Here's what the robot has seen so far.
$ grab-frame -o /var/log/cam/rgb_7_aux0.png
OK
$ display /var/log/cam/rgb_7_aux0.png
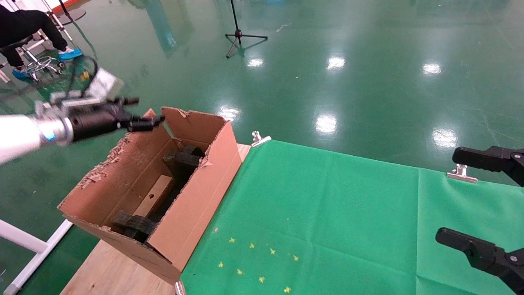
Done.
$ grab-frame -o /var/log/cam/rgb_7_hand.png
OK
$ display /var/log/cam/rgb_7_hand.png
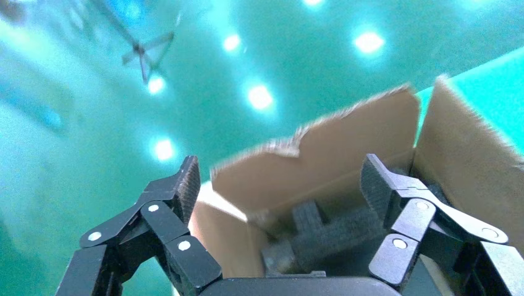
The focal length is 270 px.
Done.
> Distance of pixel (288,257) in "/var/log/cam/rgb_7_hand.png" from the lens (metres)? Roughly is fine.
0.39m.
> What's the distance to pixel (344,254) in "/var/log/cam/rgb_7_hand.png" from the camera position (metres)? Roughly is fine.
0.40m.
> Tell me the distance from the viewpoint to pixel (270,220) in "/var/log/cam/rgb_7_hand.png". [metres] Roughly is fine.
0.45m.
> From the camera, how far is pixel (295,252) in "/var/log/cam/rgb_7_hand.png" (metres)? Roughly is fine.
0.39m.
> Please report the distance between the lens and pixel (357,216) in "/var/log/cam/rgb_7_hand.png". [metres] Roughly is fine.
0.38m.
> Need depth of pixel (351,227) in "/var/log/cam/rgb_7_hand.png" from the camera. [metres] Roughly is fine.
0.38m.
